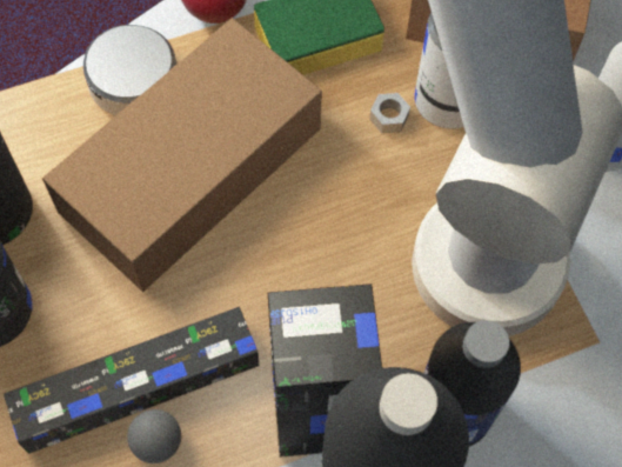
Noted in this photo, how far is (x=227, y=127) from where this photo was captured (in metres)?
0.935

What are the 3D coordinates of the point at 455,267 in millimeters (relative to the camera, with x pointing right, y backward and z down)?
(121, -910, 29)

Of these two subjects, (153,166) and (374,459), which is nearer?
(374,459)

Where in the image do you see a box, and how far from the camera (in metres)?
(318, 357), 0.714 metres

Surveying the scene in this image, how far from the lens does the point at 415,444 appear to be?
1.987 feet

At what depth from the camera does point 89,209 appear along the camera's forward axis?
900 mm

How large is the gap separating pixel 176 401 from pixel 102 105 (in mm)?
288

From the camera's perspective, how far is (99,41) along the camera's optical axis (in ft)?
3.309

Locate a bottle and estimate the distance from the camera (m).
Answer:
(389, 452), 0.611 m

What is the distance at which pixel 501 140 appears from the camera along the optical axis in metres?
0.701

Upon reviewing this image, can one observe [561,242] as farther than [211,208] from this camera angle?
No

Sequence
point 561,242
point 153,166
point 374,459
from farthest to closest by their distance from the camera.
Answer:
point 153,166 > point 561,242 > point 374,459

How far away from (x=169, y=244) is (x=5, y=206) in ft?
0.457

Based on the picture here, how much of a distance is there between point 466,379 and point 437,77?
0.298 m

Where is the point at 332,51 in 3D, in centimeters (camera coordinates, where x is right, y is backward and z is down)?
(2.0, -101.7, -17.0)

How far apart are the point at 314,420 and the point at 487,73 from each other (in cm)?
28.9

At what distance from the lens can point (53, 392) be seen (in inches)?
34.08

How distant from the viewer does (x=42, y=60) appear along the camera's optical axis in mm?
1894

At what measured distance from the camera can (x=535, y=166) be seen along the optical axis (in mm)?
721
